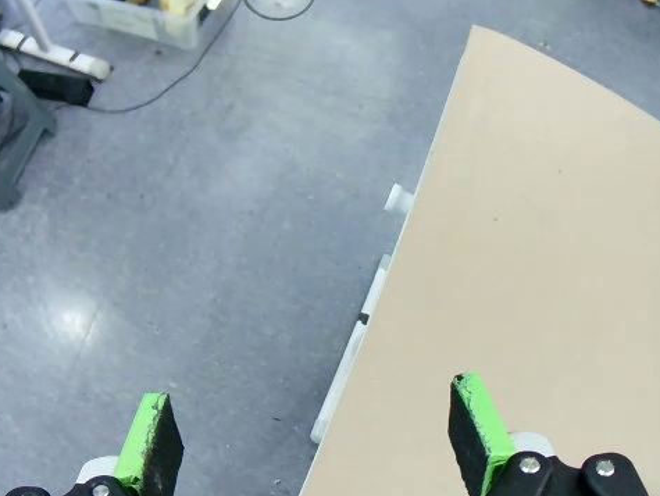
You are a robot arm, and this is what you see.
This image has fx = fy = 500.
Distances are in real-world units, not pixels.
Q: Report the point-to-point distance between the spot at pixel column 556, row 156 and the spot at pixel column 184, row 349.
A: 3.6 feet
Q: Report the point-to-point distance between the spot at pixel column 443, row 14 and the spot at pixel column 36, row 116.
A: 4.8 feet
Q: Report the point-to-point distance between the spot at pixel column 122, row 34 and the spot at pixel column 95, row 102.
A: 1.0 feet
Q: Let me know the depth of the spot at pixel column 122, row 34.
A: 5.3 feet
Q: depth of the spot at pixel column 36, row 116
A: 4.5 feet
Q: The spot at pixel column 556, row 156 — depth?
A: 1.5 feet
Q: The spot at pixel column 95, row 102 or the spot at pixel column 184, row 349: which one is nearer the camera?
A: the spot at pixel column 184, row 349
Q: Say the depth of the spot at pixel column 443, row 14.
A: 5.7 feet
